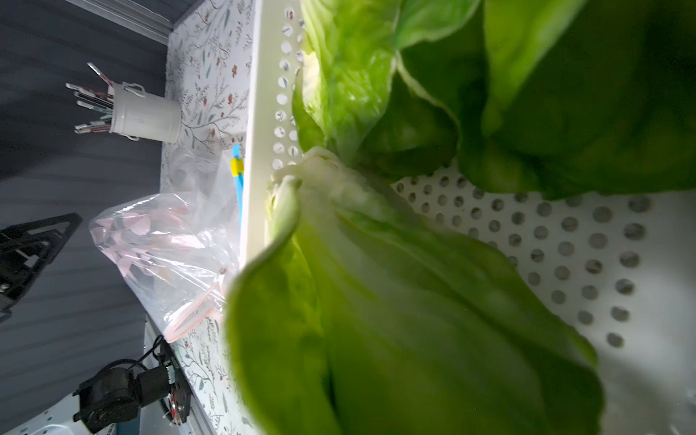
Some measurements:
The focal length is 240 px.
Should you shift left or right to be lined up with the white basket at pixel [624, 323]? Looks like right.
